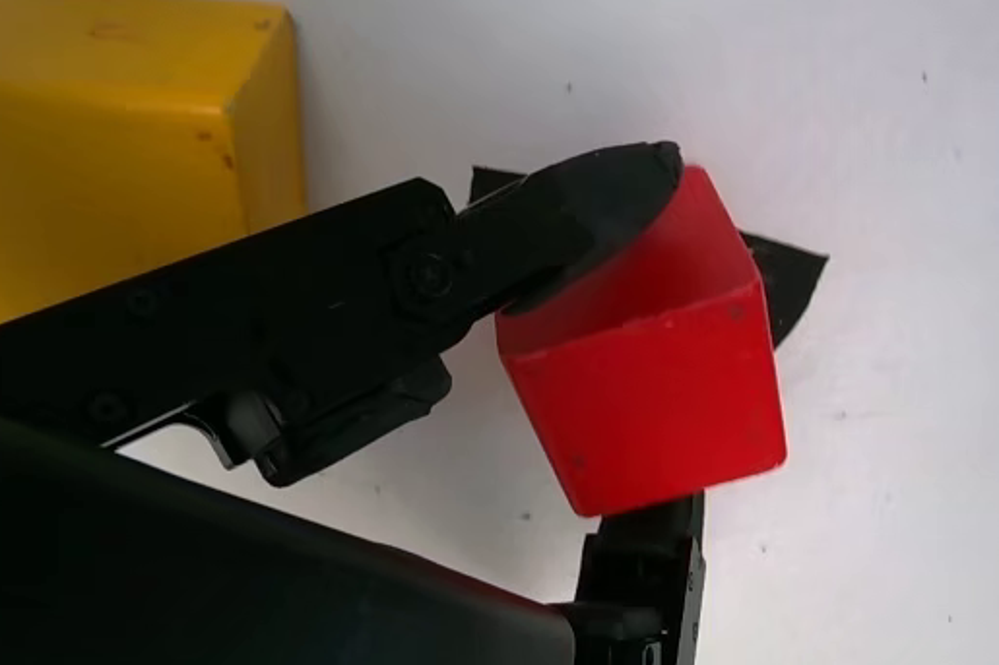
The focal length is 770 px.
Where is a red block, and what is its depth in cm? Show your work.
Position in the image: (643, 371)
Edges: (527, 415), (764, 302)
Size in the image = √((764 - 527)² + (415 - 302)²) = 263 px
True size ≈ 4.4 cm
Depth = focal length × true size / size in the image = 770 × 4.4 / 263 = 12.9 cm
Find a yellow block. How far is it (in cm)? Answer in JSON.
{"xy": [78, 138], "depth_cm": 10.6}
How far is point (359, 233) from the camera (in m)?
0.087
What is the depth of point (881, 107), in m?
0.155
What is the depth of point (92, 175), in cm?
10.9
